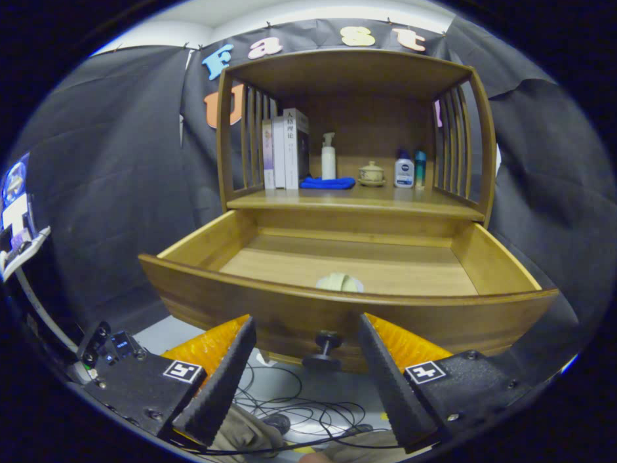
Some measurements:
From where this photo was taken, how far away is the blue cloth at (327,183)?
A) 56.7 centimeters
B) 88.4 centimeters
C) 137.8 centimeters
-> A)
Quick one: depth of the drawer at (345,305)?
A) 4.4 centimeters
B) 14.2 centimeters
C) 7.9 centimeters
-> B)
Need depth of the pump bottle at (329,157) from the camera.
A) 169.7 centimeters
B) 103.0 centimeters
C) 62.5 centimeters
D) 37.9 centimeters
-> C)
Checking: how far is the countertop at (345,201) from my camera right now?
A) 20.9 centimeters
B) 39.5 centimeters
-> B)
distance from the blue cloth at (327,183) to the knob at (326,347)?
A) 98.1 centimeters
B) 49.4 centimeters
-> B)
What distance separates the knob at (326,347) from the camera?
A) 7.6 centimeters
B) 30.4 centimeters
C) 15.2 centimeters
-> C)
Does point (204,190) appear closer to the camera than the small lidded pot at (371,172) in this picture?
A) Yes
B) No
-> B)
